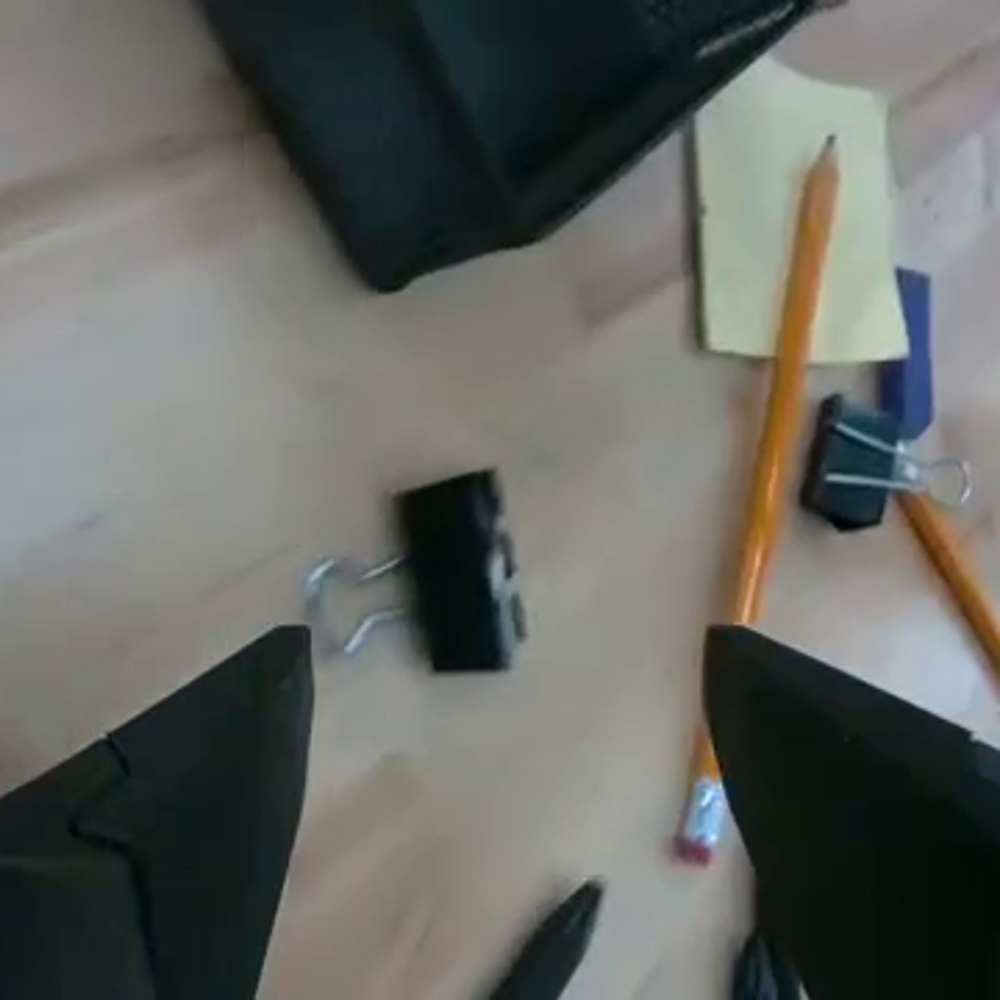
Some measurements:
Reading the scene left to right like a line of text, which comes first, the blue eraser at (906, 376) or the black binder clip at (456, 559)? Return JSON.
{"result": "the black binder clip"}
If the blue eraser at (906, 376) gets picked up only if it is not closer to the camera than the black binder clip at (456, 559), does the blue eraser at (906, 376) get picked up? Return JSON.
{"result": "yes"}
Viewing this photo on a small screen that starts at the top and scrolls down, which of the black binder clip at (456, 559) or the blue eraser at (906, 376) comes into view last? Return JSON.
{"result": "the black binder clip"}
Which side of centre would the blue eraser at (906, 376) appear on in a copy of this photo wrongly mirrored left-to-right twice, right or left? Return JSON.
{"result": "right"}
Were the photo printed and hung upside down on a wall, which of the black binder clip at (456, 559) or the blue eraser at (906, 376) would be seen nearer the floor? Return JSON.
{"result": "the blue eraser"}
